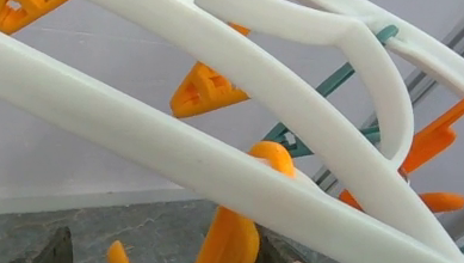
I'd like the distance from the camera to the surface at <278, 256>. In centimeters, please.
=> About 11.5 cm.
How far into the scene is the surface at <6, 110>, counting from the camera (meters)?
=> About 0.498 m.
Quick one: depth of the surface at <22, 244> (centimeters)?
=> About 54.9 cm.
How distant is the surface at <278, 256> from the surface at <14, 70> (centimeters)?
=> About 6.8 cm.
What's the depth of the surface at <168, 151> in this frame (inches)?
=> About 3.9 in.
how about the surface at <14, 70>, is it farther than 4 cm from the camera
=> Yes.
